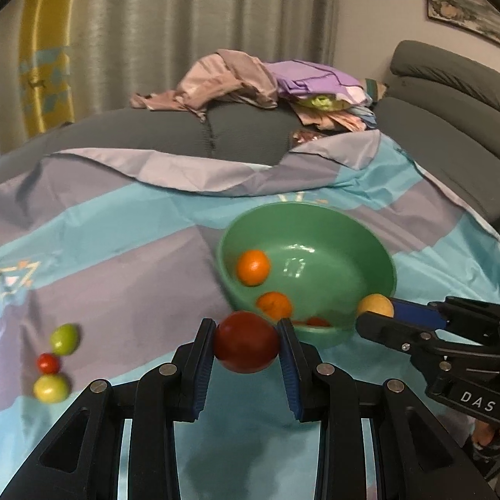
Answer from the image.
Using the orange fruit located at <252, 264> as the anchor, say whether the green fruit located at <64, 339> is right or left of it in the image.
Answer:
left
Considering only the image's vertical axis, to reach the orange fruit located at <252, 264>, which way does the large red tomato located at <246, 342> need to move?
Answer:
up
Is the large red tomato located at <246, 342> wider than 5 cm in width? Reply YES or NO.
Answer:
NO
In the picture, is the large red tomato located at <246, 342> further left or further right than the green fruit located at <64, 339>?
Answer:
right
hey, quick one: if someone slid the orange fruit located at <252, 264> over to the large red tomato located at <246, 342>, would it be getting closer to the camera or farther from it?
Answer:
closer
Which way, closer to the camera or farther from it, must the large red tomato located at <246, 342> be carried to arrive at the green fruit located at <64, 339>?
Answer:
farther
